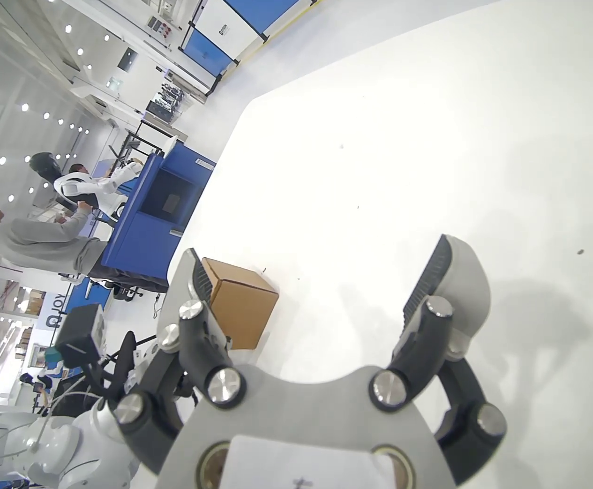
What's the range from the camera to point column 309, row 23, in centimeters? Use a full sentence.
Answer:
The z-distance from the camera to point column 309, row 23 is 250.0 cm.
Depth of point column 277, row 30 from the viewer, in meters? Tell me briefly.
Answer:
Point column 277, row 30 is at a depth of 3.234 m.
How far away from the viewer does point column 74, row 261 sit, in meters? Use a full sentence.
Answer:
The estimated depth of point column 74, row 261 from the camera is 1.369 m.
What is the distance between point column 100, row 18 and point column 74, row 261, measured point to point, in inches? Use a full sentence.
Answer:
The segment joining point column 100, row 18 and point column 74, row 261 has a length of 180.7 in.
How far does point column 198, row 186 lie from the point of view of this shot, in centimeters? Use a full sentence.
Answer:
The estimated depth of point column 198, row 186 from the camera is 118.7 cm.
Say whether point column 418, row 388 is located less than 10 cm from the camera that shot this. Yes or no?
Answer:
yes
